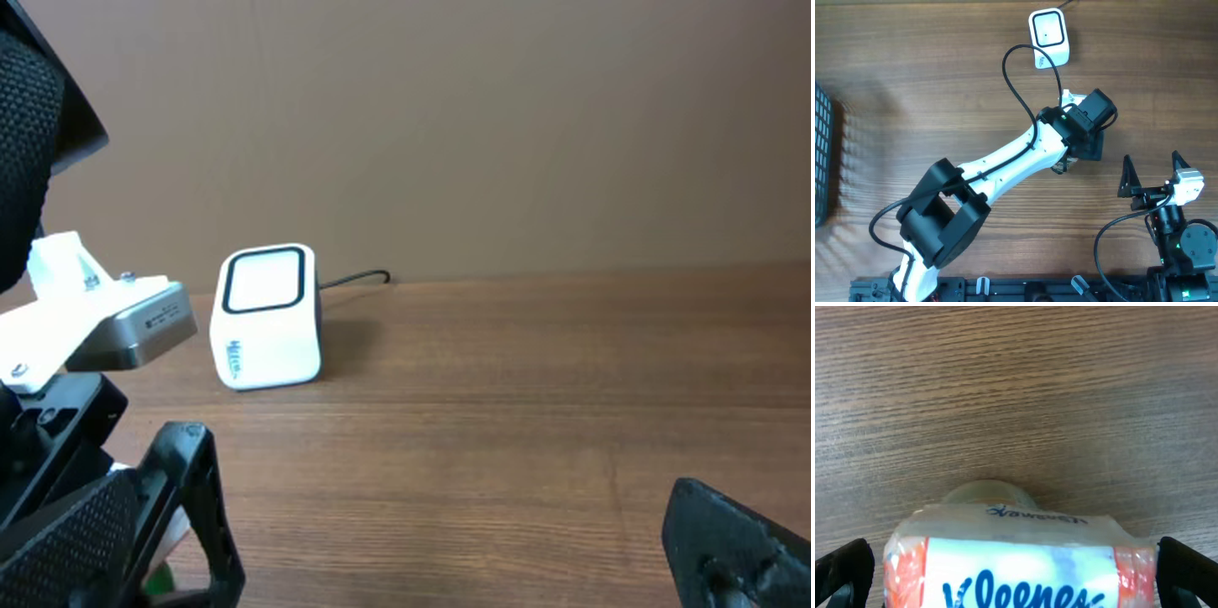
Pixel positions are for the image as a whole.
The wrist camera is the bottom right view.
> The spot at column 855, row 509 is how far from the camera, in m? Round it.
0.15 m
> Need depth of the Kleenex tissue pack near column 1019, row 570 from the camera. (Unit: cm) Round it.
6 cm
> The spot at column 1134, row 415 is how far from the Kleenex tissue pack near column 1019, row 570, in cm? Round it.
14 cm
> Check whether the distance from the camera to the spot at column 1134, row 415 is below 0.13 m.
nope
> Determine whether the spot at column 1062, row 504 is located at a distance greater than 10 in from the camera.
nope
